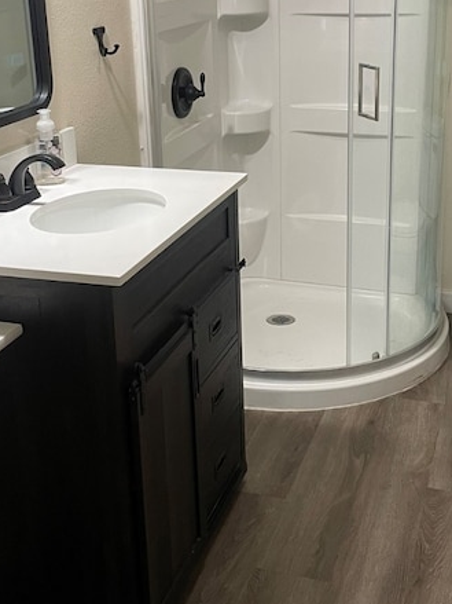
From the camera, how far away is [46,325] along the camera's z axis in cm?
175

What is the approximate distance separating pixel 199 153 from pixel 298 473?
1.29m

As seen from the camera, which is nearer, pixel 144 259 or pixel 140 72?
pixel 144 259

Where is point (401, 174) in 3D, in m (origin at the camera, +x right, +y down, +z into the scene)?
(0.60, -0.44, 2.96)

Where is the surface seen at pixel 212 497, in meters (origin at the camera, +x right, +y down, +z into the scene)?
(-0.03, 0.50, 2.34)

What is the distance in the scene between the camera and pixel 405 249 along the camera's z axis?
3090 mm

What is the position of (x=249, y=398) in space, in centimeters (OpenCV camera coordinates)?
(8, 32, 298)

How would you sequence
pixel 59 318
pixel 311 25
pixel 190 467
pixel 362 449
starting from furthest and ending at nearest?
pixel 311 25 → pixel 362 449 → pixel 190 467 → pixel 59 318

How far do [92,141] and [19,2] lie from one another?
51cm

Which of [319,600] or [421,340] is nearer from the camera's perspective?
[319,600]

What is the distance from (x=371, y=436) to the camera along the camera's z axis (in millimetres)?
2800

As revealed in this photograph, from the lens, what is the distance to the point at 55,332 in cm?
175

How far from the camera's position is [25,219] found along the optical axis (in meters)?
2.03

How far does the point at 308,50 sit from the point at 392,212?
0.85 m

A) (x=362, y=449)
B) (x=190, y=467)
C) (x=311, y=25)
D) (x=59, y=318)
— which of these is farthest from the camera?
(x=311, y=25)

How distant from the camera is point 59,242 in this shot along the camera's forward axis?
72.8 inches

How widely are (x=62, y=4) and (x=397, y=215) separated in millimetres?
1330

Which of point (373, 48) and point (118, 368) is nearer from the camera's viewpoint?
point (118, 368)

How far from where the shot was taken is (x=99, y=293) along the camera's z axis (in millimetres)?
1679

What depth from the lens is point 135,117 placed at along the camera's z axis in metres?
2.84

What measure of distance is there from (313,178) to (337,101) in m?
0.34

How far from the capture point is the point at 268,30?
11.2 ft

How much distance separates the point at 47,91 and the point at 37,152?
0.59 ft
